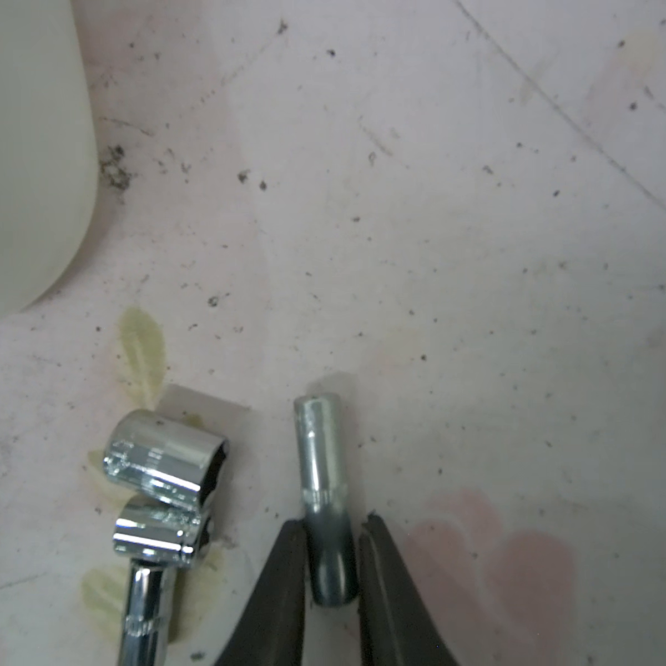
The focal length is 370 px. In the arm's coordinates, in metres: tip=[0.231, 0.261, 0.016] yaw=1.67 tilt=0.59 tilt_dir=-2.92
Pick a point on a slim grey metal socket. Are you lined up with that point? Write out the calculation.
Slim grey metal socket: pixel (322, 455)
Going straight down, the gripper lands at: (329, 539)
Offset right in the image ≈ -0.002 m
Offset up in the image ≈ 0.019 m
Image right, in the arm's axes = (cos(yaw), sin(yaw)) = (cos(1.67), sin(1.67)) = (-0.099, 0.995)
Image up, in the arm's axes = (-sin(yaw), cos(yaw)) = (-0.995, -0.099)
Move = offset right * image right + offset up * image up = -0.002 * (-0.099, 0.995) + 0.019 * (-0.995, -0.099) = (-0.019, -0.004) m
Goal = tip + move = (0.231, 0.261) + (-0.019, -0.004) = (0.212, 0.257) m
Distance to move = sqrt((-0.019)^2 + (-0.004)^2) = 0.019 m
Lined up (within 0.02 m)? 0.019 < 0.02, so yes
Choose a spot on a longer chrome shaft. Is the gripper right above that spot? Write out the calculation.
Longer chrome shaft: pixel (145, 616)
Going straight down, the gripper lands at: (329, 539)
Offset right in the image ≈ -0.046 m
Offset up in the image ≈ -0.018 m
Image right, in the arm's axes = (cos(yaw), sin(yaw)) = (cos(1.67), sin(1.67)) = (-0.099, 0.995)
Image up, in the arm's axes = (-sin(yaw), cos(yaw)) = (-0.995, -0.099)
Move = offset right * image right + offset up * image up = -0.046 * (-0.099, 0.995) + (-0.018) * (-0.995, -0.099) = (0.022, -0.044) m
Goal = tip + move = (0.231, 0.261) + (0.022, -0.044) = (0.253, 0.217) m
Distance to move = sqrt(0.022^2 + (-0.044)^2) = 0.049 m
Lined up (within 0.02 m)? 0.049 >= 0.02, so no
